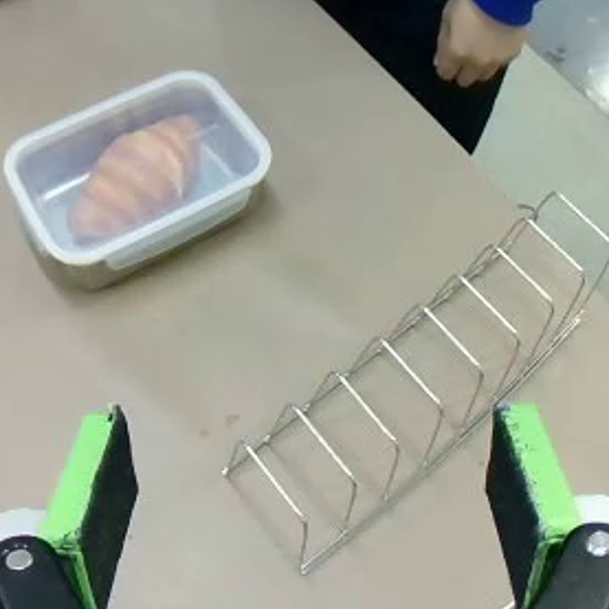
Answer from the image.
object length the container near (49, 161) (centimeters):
20
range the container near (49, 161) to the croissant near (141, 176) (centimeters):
8
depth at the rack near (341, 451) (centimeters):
54
